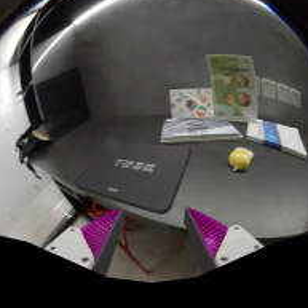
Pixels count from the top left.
1. What's the camera depth reading for the grey desk at x=212, y=177? Measure in inches. A rough figure will do. Tell me briefly.
Roughly 12in.
2. What's the camera depth reading for the dark monitor at x=56, y=93? Measure in inches. A rough figure will do. Tell me briefly.
Roughly 28in.
3. What's the camera depth reading for point x=149, y=72? Measure in inches. A rough figure will do. Tell me briefly.
Roughly 27in.
4. What's the camera depth reading for point x=103, y=219? Measure in inches. A rough figure will do. Tell me briefly.
Roughly 5in.
